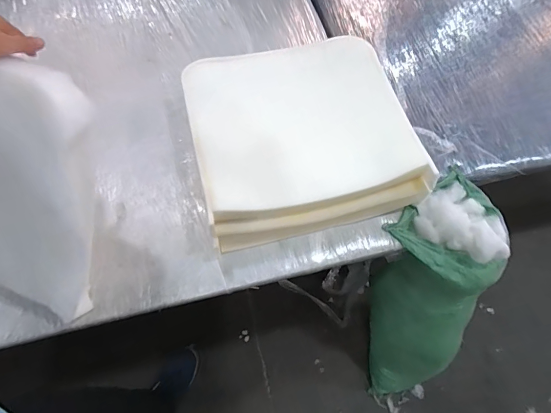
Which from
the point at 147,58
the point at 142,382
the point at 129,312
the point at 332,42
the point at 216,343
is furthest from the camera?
the point at 216,343

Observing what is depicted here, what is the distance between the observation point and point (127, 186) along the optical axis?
0.847 meters

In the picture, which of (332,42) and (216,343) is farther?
(216,343)

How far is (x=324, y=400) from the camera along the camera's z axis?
1.241m

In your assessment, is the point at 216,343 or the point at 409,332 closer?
the point at 409,332

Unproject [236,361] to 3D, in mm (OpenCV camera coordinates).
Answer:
(-133, 525, 1260)

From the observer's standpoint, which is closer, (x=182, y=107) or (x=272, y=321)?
(x=182, y=107)

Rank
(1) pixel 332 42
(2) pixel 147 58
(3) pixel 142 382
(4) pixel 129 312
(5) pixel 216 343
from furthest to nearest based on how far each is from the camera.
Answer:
(5) pixel 216 343 > (3) pixel 142 382 > (2) pixel 147 58 > (1) pixel 332 42 > (4) pixel 129 312

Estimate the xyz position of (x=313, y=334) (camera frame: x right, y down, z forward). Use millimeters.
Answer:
(133, 448, 1307)

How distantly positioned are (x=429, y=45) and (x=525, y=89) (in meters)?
0.284

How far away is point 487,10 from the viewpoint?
45.68 inches

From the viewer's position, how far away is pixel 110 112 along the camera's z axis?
944 mm

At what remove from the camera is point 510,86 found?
1.009m

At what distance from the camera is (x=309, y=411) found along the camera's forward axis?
4.032 feet

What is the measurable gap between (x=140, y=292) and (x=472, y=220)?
0.691 m

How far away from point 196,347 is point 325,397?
465 millimetres

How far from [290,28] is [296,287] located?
0.862 meters

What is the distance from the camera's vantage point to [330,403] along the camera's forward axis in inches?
48.62

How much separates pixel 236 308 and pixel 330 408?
0.454 meters

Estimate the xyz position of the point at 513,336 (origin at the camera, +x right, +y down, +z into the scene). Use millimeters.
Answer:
(860, 469, 1346)

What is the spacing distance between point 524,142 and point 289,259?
0.663 m

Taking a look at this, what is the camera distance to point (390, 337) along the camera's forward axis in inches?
43.36

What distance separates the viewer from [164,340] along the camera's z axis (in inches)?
49.20
